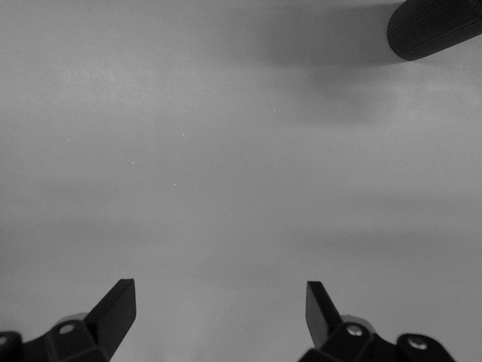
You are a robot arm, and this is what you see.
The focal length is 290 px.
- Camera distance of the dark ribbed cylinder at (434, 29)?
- 14.2 inches
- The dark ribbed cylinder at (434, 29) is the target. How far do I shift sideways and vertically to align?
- Right: 10.0 inches, up: 8.9 inches
